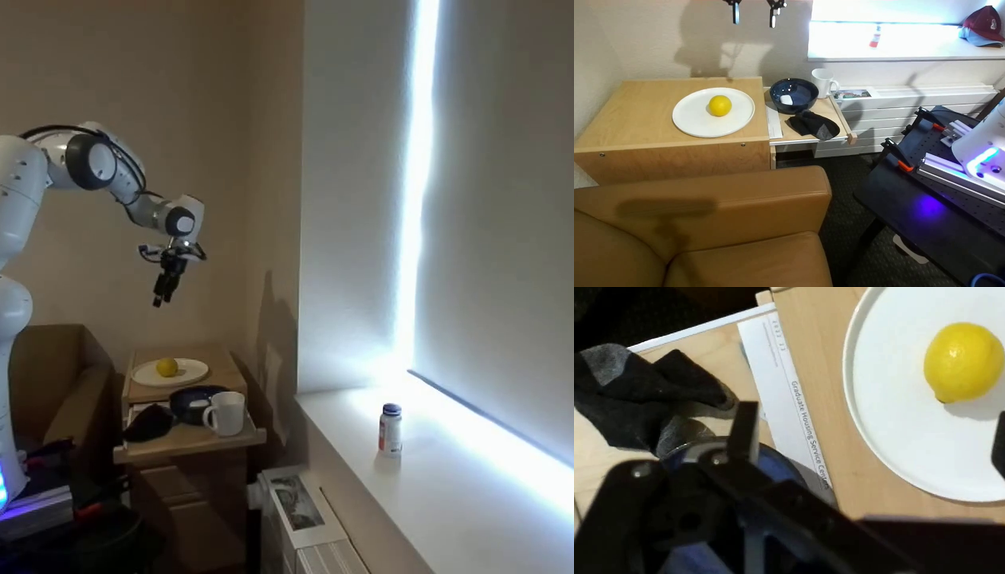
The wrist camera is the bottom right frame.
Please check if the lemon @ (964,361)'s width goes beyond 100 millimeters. no
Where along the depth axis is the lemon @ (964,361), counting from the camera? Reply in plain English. The camera is separated from the lemon @ (964,361) by 373 millimeters.
